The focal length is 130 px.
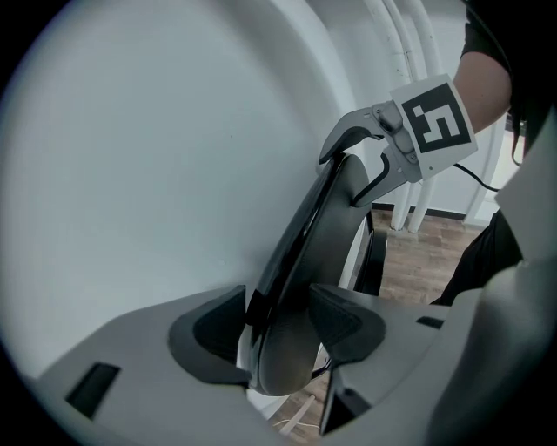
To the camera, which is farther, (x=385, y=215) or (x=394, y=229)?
(x=385, y=215)

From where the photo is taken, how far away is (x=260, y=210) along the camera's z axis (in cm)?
15.4

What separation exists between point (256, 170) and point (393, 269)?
118.5 centimetres

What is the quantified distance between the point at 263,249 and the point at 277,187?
83 mm

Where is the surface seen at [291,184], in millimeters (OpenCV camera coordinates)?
(19, -59, 193)

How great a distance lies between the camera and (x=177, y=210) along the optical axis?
8.7cm

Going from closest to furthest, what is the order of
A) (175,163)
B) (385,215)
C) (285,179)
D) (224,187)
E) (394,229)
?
1. (175,163)
2. (224,187)
3. (285,179)
4. (394,229)
5. (385,215)

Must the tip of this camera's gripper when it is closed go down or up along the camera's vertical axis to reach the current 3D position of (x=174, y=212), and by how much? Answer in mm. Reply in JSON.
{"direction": "up", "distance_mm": 61}

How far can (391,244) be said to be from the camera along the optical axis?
0.916m

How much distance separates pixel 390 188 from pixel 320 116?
0.228m

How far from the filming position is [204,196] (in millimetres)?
104

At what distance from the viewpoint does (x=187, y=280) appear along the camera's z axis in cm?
9.7

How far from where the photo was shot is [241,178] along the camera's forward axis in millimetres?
129

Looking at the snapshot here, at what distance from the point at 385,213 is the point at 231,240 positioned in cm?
149.8

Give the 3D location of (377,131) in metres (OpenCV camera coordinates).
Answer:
(0.121, -0.114, 0.121)

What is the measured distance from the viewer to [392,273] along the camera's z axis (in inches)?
30.62

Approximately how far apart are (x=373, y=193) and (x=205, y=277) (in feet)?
0.771

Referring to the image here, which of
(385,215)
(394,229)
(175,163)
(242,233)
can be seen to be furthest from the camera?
(385,215)

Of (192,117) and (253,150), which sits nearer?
(192,117)

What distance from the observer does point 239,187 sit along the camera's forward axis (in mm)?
129

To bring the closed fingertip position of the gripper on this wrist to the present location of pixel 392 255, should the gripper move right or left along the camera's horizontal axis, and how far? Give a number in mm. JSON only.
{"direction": "right", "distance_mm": 909}

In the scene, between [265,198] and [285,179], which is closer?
[265,198]

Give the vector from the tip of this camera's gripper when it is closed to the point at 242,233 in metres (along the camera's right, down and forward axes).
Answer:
(-0.048, -0.042, 0.028)

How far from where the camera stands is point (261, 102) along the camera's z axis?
0.424 ft

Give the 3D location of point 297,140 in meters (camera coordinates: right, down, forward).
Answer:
(0.028, -0.133, 0.191)

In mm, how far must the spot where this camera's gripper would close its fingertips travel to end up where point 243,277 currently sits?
62

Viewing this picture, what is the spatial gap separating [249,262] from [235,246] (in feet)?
0.094
